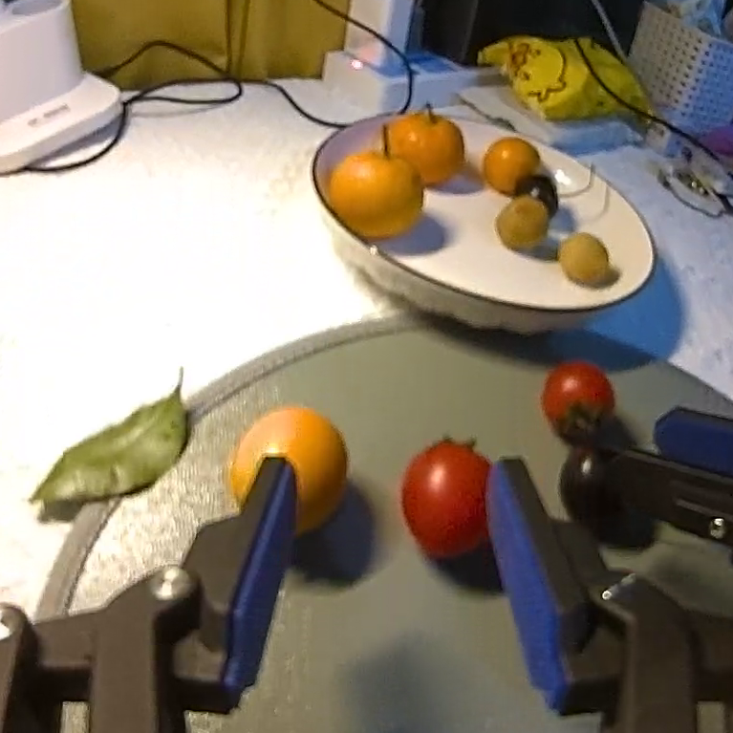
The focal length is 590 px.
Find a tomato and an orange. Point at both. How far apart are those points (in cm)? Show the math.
Tomato: at (445, 497), depth: about 15.6 cm
Orange: at (314, 455), depth: about 15.3 cm
Offset in the image plane: about 3.8 cm
Depth offset = 15.6 - 15.3 = 0.3 cm
Distance = sqrt(offset in the image plane^2 + depth offset^2) = sqrt(3.8^2 + 0.3^2) = 3.8 cm
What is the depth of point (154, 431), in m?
0.18
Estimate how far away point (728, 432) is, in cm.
15.8
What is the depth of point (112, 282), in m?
0.23
